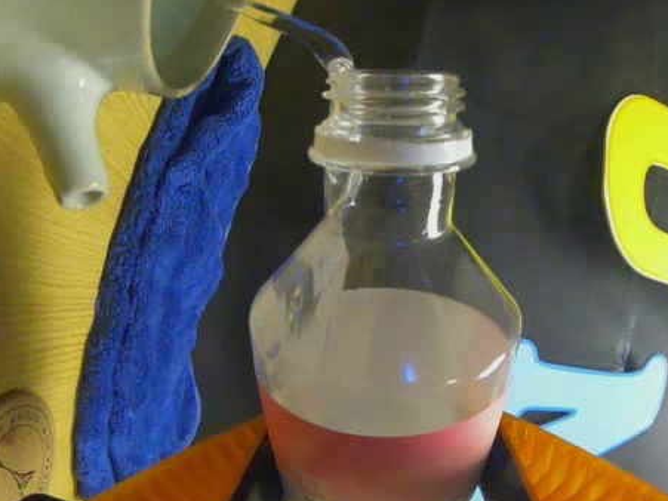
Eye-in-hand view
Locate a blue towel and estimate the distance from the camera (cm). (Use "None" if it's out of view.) (166, 286), 27 cm
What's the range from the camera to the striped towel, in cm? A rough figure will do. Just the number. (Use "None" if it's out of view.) None
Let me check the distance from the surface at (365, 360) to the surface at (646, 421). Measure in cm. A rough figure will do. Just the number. 71
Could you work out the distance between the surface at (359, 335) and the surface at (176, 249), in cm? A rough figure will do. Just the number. 21
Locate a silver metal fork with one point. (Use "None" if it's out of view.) None
